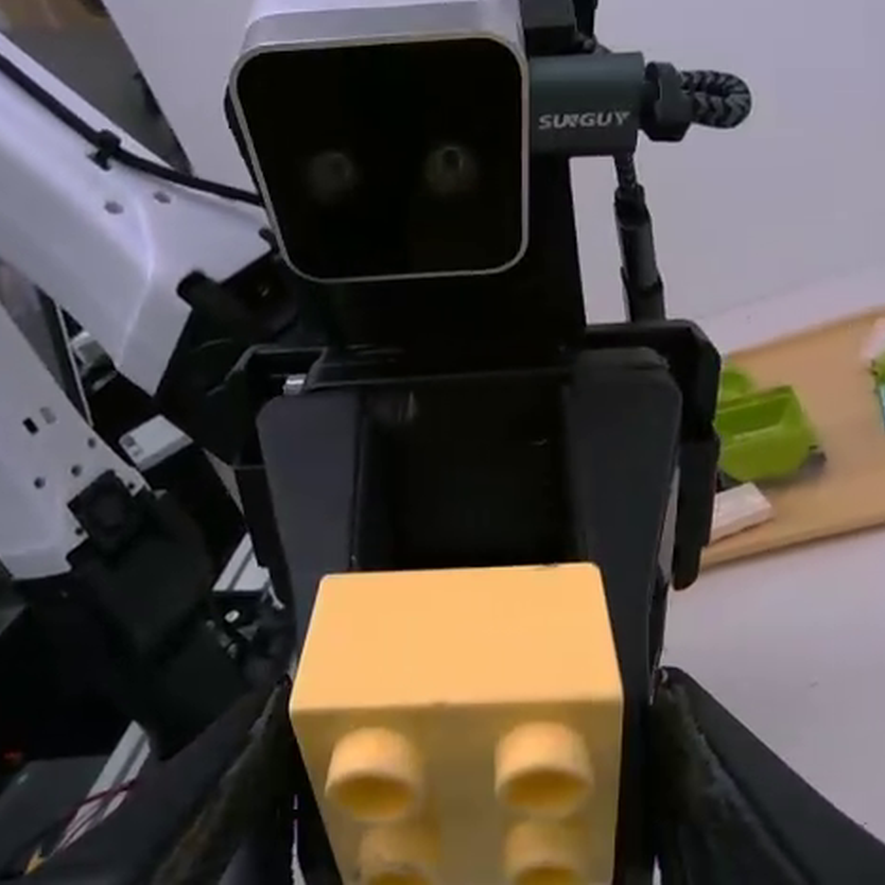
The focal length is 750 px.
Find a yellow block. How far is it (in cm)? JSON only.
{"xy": [456, 704], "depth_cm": 7.1}
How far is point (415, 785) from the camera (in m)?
0.07
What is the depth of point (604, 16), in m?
0.66
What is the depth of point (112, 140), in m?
0.26
